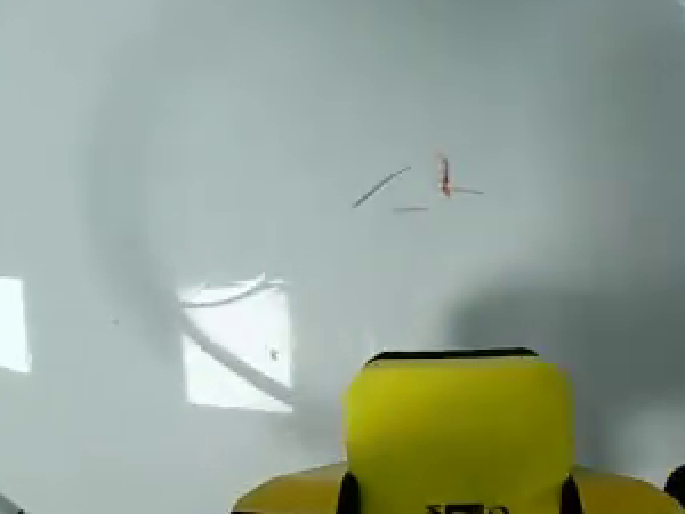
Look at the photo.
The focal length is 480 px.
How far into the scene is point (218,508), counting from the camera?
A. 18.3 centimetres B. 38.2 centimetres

A

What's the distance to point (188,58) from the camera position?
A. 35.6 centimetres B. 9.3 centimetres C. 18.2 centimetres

C

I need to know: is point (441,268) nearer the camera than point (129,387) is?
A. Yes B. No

A

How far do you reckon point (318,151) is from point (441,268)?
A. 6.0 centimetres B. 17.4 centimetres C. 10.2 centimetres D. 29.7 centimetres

A

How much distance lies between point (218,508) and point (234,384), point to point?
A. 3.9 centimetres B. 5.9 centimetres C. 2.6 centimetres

B

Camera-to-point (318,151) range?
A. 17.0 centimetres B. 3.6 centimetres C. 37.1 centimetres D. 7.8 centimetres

A

